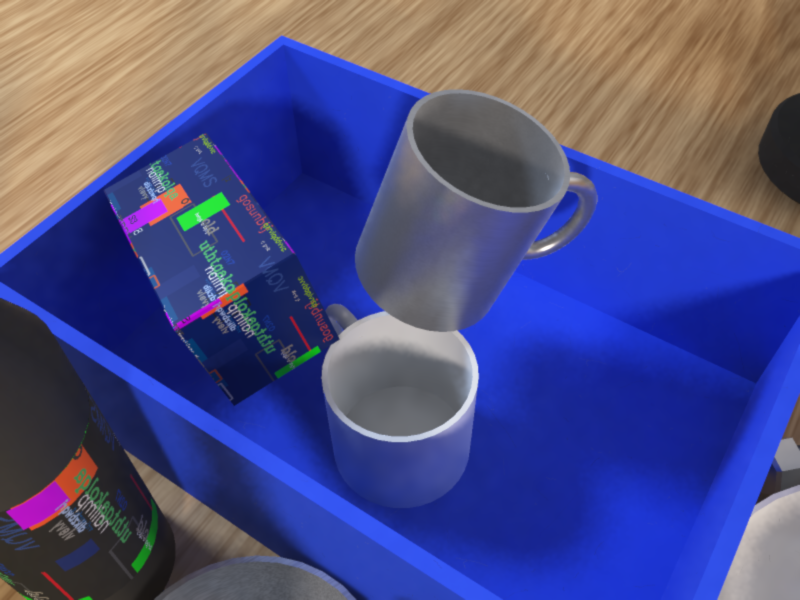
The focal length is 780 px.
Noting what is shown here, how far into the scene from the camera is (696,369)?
1.660ft

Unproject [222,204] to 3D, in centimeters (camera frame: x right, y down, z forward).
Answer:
(-9.2, -4.9, 40.6)

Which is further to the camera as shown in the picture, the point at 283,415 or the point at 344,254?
the point at 344,254

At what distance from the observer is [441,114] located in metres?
0.406

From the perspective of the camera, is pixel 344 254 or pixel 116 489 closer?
pixel 116 489

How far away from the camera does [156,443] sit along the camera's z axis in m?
0.419

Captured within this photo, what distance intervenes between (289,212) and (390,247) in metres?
0.221

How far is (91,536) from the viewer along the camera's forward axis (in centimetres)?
34.3

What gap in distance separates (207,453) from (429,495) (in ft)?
0.442

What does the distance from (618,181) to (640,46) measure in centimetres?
34.2

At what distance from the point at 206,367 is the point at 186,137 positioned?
0.175 metres

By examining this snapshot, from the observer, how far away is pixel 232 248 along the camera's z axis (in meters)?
0.384

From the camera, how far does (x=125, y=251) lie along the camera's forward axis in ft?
1.605

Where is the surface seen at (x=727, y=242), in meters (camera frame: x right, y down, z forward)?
(0.182, -0.032, 0.437)

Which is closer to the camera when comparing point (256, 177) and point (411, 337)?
point (411, 337)

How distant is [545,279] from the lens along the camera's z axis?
54.6cm

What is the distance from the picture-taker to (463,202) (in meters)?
0.353
